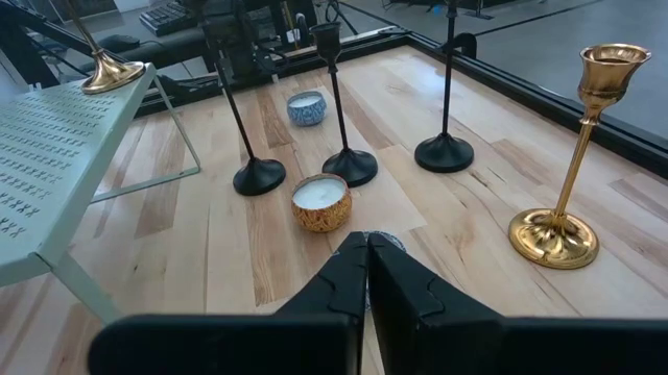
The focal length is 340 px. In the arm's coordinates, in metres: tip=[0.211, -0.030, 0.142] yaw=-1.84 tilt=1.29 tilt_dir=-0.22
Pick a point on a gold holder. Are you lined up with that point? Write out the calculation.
Gold holder: pixel (555, 240)
Going straight down, the gripper lands: below the image
Error right in the image: about 0.148 m
Error up in the image: about 0.115 m
Image right, in the arm's axes = (cos(yaw), sin(yaw)) = (cos(-1.84), sin(-1.84)) = (-0.266, -0.964)
Image up, in the arm's axes = (-sin(yaw), cos(yaw)) = (0.964, -0.266)
Move = error right * image right + error up * image up = 0.148 * (-0.266, -0.964) + 0.115 * (0.964, -0.266) = (0.071, -0.173) m
Goal = tip + move = (0.211, -0.030) + (0.071, -0.173) = (0.282, -0.203) m
Length of the move = sqrt(0.071^2 + (-0.173)^2) = 0.187 m
Lined up (within 0.02 m)? 0.187 >= 0.02, so no
